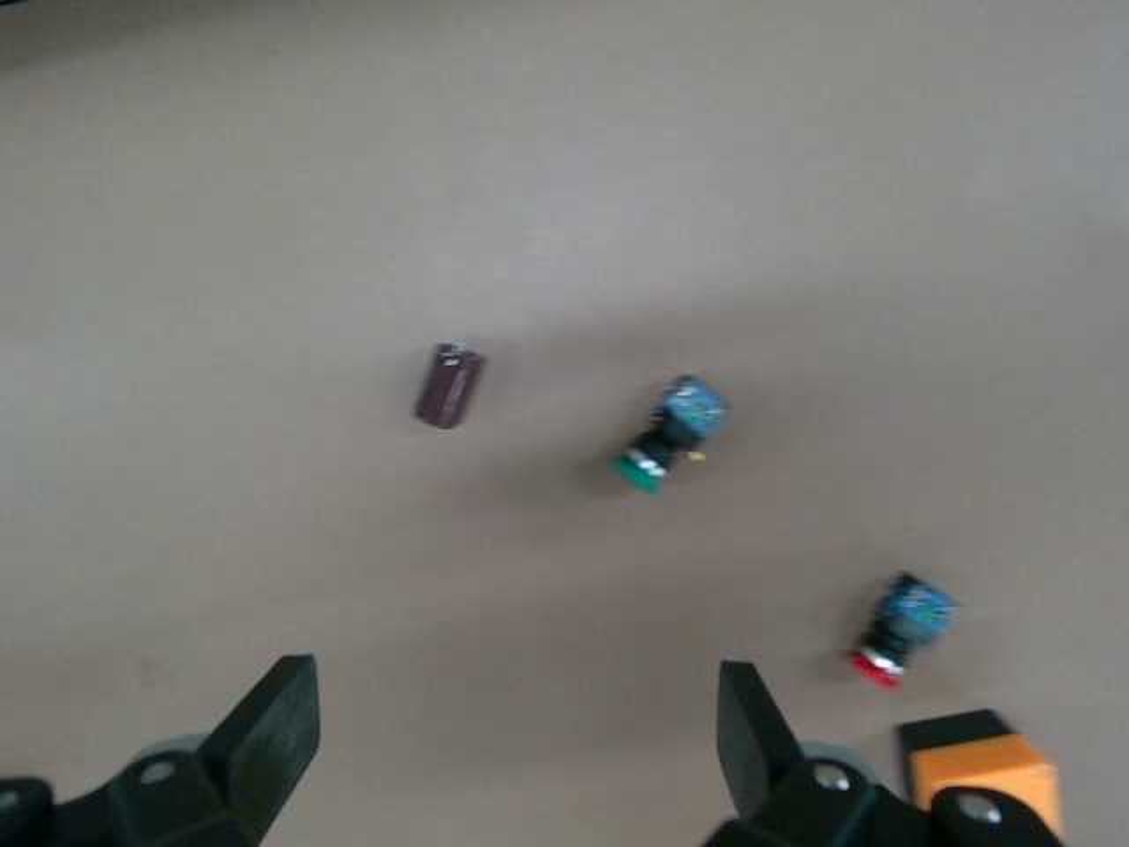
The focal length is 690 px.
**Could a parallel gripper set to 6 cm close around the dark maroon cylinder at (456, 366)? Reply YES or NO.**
YES.

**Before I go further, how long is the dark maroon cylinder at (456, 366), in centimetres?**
5.6 cm.

